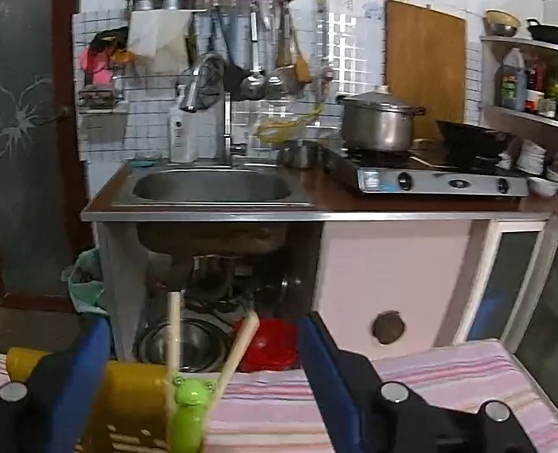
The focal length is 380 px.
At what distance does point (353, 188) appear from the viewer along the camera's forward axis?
44.48 inches

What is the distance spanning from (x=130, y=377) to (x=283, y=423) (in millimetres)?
202

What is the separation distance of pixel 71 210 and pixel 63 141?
0.29 m

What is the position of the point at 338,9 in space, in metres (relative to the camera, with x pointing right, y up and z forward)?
(0.265, 0.821, 1.273)

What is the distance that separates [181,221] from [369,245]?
0.52 meters

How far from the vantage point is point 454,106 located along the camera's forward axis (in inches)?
58.27

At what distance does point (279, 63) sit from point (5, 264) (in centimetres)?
150.0

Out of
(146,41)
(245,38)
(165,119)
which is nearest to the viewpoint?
(146,41)

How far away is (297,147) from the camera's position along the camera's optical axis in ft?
4.45

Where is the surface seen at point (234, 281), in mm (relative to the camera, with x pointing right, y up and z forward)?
(-162, -207, 1394)

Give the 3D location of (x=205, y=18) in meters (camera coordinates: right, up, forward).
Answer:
(-0.227, 0.727, 1.155)

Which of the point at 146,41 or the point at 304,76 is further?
the point at 304,76

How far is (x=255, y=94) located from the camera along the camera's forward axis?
1225 millimetres

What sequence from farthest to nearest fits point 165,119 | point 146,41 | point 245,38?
point 165,119, point 245,38, point 146,41

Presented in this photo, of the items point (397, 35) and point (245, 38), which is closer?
point (245, 38)

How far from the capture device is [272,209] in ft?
3.04

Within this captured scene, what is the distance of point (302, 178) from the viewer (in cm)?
121.1

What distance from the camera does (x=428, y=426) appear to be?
0.07 m

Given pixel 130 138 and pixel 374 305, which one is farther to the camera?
pixel 130 138

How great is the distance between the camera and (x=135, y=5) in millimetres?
1067

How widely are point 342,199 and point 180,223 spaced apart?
44.4cm

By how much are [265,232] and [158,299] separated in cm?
58.8

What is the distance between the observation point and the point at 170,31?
1.09 meters
